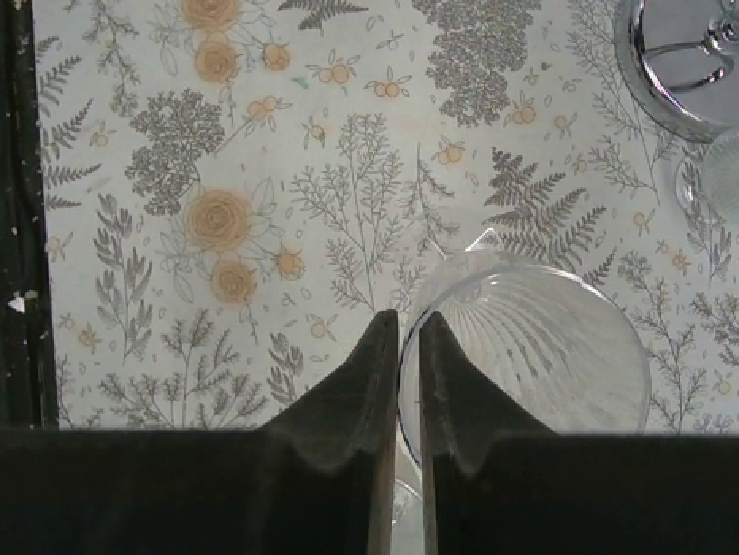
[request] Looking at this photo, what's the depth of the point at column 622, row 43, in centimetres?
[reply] The camera is 41.7 cm from the point at column 622, row 43.
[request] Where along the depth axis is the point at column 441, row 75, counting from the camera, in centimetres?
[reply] Its depth is about 42.0 cm.
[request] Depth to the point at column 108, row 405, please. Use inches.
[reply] Roughly 16.3 in.
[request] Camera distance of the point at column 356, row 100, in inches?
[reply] Around 16.5 in.
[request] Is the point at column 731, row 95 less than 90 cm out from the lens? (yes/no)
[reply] yes
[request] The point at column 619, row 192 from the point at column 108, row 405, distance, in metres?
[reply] About 0.370 m apart.
